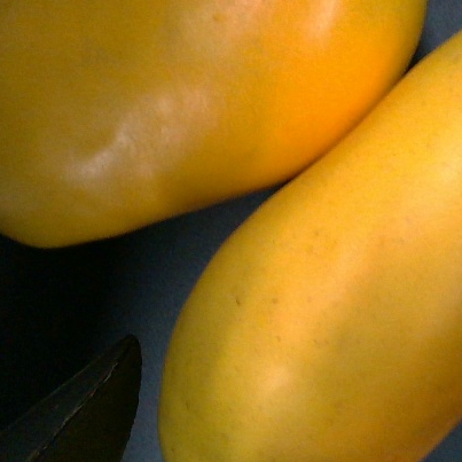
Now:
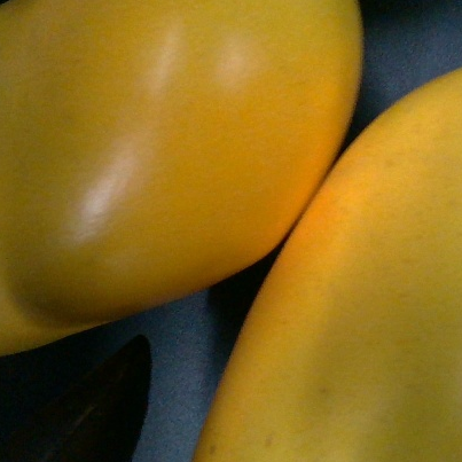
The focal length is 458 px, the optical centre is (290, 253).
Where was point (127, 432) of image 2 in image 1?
on the gripper
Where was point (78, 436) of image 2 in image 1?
on the gripper
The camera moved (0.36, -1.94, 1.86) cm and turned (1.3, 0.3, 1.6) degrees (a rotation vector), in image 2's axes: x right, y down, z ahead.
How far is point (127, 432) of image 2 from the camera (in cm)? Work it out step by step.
In image 1: it moves with the camera, so can't triangulate
Depth by eye ≈ 8.7 cm
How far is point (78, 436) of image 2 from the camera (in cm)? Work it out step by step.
In image 1: it moves with the camera, so can't triangulate
Depth by eye ≈ 7.0 cm
